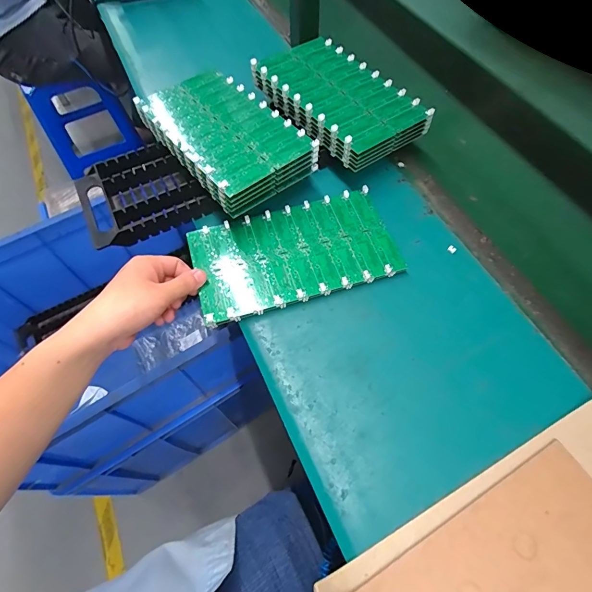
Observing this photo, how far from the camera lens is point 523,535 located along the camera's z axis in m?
0.325

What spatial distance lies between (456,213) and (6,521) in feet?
4.009

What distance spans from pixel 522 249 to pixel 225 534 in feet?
1.734

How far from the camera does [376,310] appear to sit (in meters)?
0.438

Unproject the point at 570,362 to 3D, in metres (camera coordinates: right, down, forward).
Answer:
(0.298, 0.072, 0.401)

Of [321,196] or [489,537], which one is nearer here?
[489,537]

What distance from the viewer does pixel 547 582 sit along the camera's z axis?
0.310 metres

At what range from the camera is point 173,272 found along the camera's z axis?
0.443m

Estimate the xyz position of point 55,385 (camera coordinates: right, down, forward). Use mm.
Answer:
(-235, 87, 360)

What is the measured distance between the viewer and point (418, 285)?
0.442 metres

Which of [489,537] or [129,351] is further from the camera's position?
[129,351]

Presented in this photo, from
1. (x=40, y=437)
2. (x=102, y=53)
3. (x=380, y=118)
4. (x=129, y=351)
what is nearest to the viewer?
(x=40, y=437)

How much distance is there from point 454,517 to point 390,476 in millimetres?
62

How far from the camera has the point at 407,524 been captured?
1.092 ft

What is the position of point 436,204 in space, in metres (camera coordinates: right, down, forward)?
(0.194, -0.126, 0.511)

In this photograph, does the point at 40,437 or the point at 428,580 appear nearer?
the point at 428,580

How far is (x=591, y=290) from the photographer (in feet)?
1.490

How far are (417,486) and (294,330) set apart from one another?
0.199m

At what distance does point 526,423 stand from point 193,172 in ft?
1.586

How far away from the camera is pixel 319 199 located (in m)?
0.501

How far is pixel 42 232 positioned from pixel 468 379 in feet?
2.539

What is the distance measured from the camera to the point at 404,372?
400 millimetres

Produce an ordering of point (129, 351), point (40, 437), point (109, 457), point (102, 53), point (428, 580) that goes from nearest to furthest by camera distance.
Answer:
point (428, 580) → point (40, 437) → point (109, 457) → point (129, 351) → point (102, 53)
